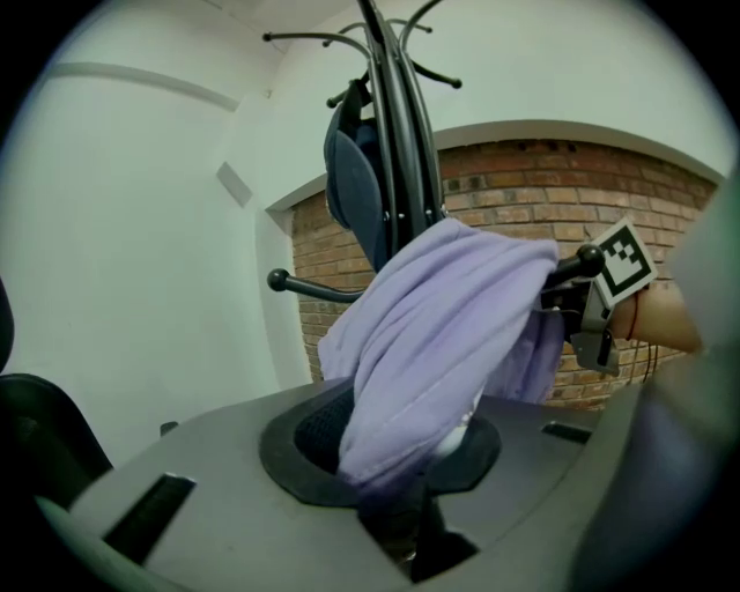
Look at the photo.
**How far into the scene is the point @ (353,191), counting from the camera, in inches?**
5.6 inches

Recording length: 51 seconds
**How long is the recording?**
The recording is 51 seconds long.

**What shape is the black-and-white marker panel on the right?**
Square

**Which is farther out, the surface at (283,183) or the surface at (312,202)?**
the surface at (312,202)

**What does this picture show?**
A wide-angle wrist-camera view shows a light purple cloth draped by a dark coat rack, with a brick wall behind and a person's wrist wearing a device at the right.

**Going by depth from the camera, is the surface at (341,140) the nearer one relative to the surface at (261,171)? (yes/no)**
yes

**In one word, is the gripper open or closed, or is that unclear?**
Unclear

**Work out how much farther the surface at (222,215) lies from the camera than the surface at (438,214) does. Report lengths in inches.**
20.0 inches

